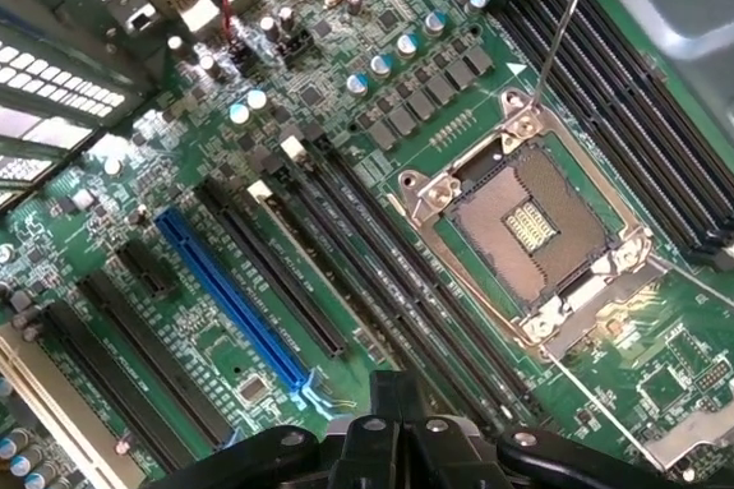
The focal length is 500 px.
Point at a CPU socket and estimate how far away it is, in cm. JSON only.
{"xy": [536, 225], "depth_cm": 21.6}
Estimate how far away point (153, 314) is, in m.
0.213
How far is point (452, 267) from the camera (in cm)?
19.9
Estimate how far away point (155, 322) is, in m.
0.213
